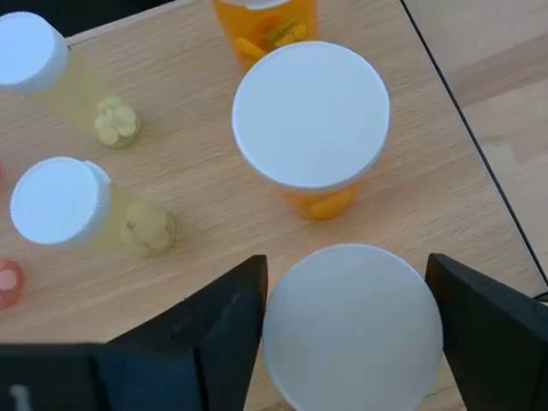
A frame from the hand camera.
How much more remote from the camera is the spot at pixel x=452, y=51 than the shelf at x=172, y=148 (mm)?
31 millimetres
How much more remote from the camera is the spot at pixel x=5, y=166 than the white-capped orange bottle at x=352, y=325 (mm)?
107 millimetres
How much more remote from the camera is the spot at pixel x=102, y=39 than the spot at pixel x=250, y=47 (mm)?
37 millimetres
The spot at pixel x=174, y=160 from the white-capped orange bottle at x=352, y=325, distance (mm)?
128 millimetres
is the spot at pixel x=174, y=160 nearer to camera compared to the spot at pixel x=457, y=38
yes
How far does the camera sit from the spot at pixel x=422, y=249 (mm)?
159 millimetres
